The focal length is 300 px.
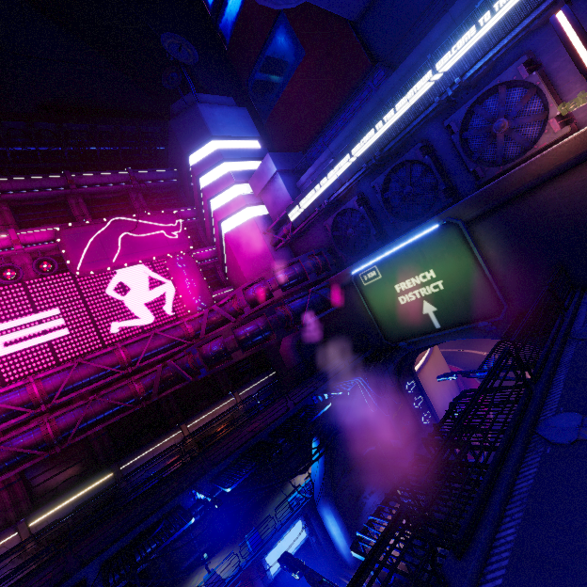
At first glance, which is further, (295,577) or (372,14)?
(372,14)

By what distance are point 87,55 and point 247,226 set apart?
45.0 metres

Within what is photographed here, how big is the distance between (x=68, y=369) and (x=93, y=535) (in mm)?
12100

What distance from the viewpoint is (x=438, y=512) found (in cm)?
591

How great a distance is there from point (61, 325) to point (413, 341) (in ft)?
79.9

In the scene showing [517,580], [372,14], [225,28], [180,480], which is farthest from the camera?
[225,28]

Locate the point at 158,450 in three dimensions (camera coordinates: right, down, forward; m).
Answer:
(-10.19, 11.83, 22.66)

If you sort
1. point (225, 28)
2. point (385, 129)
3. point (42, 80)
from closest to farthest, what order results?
point (385, 129) → point (225, 28) → point (42, 80)

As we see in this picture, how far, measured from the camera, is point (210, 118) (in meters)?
29.8

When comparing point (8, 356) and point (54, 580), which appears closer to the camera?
point (54, 580)

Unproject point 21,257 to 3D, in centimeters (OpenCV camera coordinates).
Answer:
(-2055, -273, 2274)

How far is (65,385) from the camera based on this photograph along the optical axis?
19.5 meters

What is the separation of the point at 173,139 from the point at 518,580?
36.1 meters

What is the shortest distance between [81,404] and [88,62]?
5483cm

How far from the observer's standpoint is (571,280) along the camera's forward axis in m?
12.7

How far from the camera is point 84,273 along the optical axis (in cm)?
2316

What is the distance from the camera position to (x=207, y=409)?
2561 centimetres

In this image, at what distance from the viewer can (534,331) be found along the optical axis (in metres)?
11.8

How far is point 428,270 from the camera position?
1669 centimetres

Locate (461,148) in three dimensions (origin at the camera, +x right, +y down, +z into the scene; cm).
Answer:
(902, -780, 1620)

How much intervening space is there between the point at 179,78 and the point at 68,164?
1517 cm

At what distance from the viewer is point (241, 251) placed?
28.8 metres

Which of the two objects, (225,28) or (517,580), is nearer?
(517,580)
